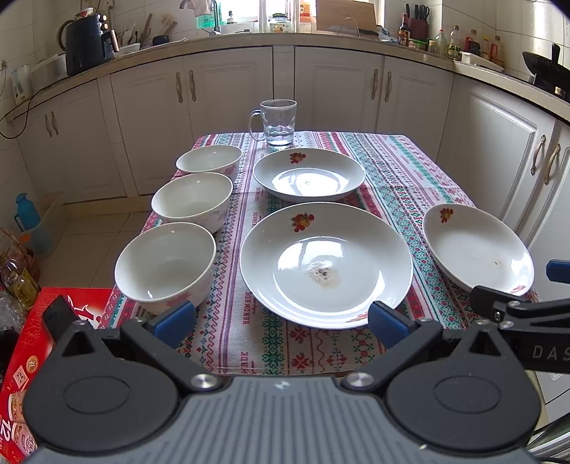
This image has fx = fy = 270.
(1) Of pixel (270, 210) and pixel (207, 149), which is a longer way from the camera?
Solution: Pixel (207, 149).
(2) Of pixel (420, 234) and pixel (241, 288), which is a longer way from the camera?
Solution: Pixel (420, 234).
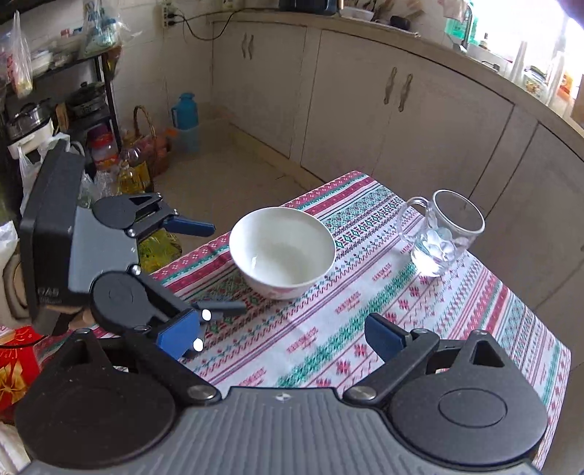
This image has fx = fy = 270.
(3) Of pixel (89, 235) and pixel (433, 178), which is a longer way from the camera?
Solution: Pixel (433, 178).
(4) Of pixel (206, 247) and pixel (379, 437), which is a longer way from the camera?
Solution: Pixel (206, 247).
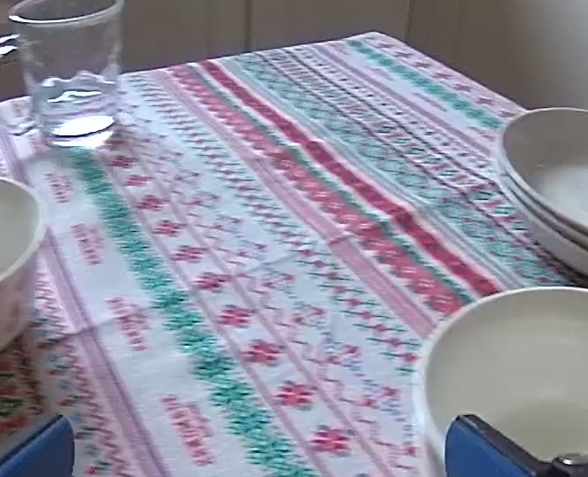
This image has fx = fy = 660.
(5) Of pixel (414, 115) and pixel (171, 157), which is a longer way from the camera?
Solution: Pixel (414, 115).
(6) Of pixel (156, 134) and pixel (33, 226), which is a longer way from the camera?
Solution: Pixel (156, 134).
